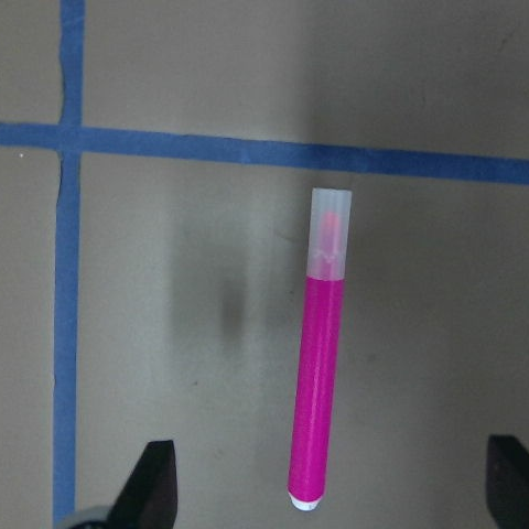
gap fingertips the pen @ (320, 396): 5 centimetres
